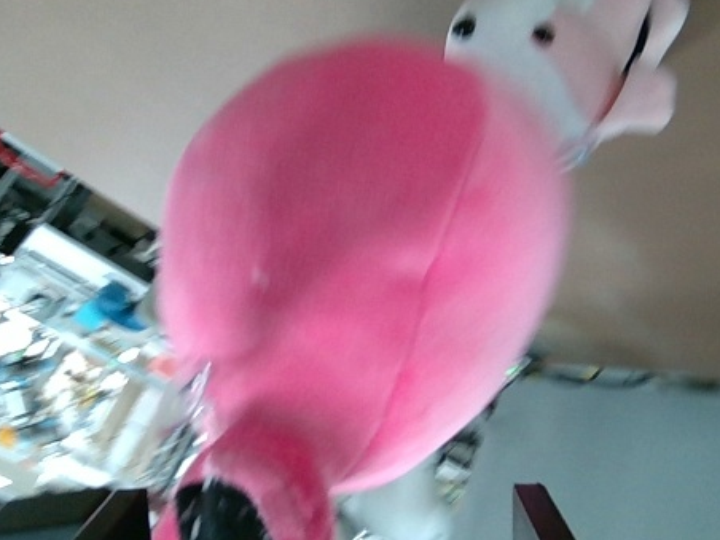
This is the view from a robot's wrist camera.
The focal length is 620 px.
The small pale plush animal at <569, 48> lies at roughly thirty-two centimetres from the camera.
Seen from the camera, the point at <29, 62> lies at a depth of ninety-six centimetres.
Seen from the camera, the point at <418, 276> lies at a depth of twenty-three centimetres.
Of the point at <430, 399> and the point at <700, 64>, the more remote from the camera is the point at <700, 64>.
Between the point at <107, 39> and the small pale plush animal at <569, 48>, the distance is sixty-six centimetres.
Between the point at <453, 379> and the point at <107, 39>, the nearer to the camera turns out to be the point at <453, 379>.
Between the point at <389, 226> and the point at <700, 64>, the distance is thirty-four centimetres.
